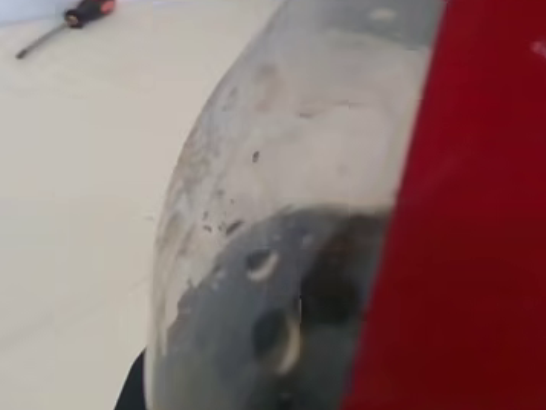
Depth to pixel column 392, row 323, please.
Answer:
0.061 m, roughly.
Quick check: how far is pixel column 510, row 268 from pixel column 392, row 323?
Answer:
Around 0.014 m, point to point.
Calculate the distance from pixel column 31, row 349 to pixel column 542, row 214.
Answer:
I get 0.248 m.
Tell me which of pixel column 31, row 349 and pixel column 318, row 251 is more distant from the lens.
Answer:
Looks like pixel column 31, row 349.
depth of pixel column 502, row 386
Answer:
I'd say 0.059 m.
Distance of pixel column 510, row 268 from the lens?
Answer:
Approximately 0.061 m.
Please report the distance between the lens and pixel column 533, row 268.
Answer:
0.061 m from the camera.
